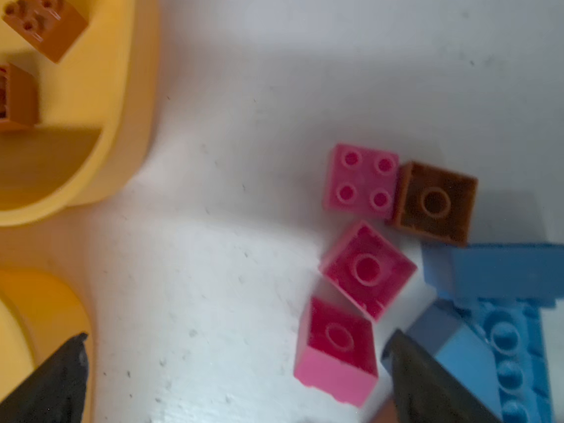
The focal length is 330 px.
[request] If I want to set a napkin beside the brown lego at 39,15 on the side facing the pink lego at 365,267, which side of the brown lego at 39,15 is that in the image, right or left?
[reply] Right
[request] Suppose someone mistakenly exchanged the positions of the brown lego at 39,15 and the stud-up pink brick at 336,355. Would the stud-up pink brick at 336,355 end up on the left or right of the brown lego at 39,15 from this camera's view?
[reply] Left
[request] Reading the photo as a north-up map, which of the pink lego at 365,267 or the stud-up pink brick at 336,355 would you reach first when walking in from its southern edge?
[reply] The stud-up pink brick
